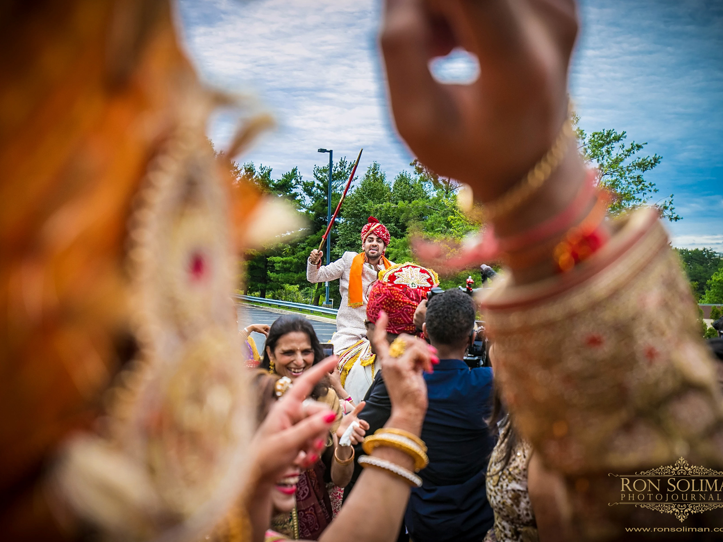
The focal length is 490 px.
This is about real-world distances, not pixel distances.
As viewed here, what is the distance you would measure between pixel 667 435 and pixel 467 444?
10.7 ft

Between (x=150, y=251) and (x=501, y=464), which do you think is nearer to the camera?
(x=150, y=251)

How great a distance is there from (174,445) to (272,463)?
0.83 meters

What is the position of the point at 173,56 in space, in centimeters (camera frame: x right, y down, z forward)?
(-22, -25, 56)

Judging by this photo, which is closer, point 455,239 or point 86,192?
point 86,192

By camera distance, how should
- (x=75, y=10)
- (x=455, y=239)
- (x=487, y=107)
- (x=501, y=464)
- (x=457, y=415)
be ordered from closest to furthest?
(x=75, y=10) < (x=487, y=107) < (x=455, y=239) < (x=501, y=464) < (x=457, y=415)

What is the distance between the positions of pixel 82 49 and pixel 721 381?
12.1ft

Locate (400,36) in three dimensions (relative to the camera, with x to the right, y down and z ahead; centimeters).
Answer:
(5, -33, 69)

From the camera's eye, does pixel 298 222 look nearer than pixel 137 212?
No

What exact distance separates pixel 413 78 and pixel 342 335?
663 cm

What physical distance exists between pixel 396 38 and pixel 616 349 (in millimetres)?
530

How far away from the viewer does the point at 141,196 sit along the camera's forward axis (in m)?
0.51

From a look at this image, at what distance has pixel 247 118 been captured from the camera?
633mm

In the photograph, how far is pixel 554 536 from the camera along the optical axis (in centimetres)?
237

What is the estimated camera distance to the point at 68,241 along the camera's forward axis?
0.46 meters

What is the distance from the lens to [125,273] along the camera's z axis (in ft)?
1.66

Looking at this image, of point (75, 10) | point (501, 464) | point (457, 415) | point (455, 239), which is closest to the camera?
point (75, 10)

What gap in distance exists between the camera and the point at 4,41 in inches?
16.8

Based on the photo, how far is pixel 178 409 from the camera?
54 cm

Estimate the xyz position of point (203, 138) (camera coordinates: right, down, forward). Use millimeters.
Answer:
(-191, -160, 590)

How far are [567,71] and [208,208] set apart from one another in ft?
1.82

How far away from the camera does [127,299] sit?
0.50m

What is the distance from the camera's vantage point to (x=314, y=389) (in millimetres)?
4128
